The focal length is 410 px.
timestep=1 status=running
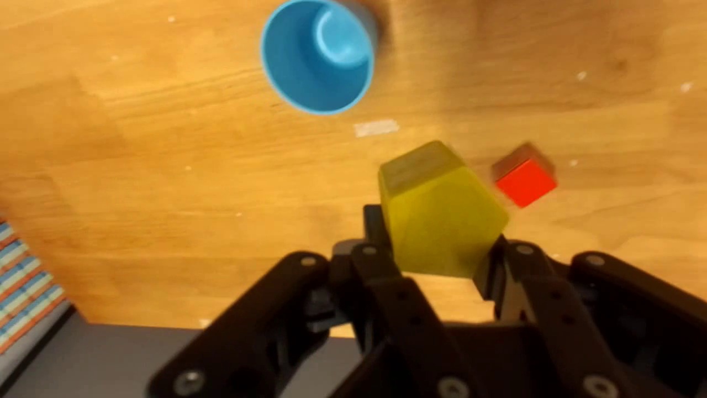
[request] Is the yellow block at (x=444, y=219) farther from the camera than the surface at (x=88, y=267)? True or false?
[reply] false
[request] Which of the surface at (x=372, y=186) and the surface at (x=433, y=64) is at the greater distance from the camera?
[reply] surface at (x=372, y=186)
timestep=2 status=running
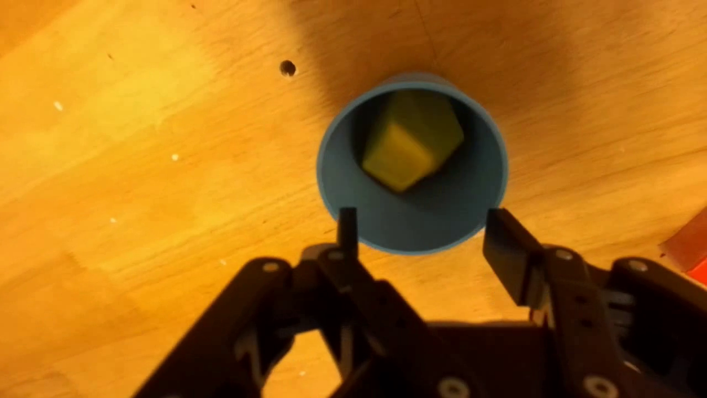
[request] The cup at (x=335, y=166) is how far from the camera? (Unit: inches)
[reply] 8
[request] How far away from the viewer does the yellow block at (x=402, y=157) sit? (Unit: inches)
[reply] 9
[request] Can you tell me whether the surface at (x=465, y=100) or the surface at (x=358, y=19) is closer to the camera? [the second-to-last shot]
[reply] surface at (x=358, y=19)
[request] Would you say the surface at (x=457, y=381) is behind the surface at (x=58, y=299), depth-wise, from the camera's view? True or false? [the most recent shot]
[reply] false
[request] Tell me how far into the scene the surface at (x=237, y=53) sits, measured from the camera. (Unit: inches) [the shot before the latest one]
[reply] 15
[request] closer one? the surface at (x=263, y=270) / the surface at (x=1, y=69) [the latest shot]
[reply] surface at (x=263, y=270)
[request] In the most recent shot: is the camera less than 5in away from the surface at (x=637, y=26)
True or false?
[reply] false
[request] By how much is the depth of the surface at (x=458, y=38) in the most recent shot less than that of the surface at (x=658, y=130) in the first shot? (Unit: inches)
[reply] 4
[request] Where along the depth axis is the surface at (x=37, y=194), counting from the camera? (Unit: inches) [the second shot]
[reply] 12
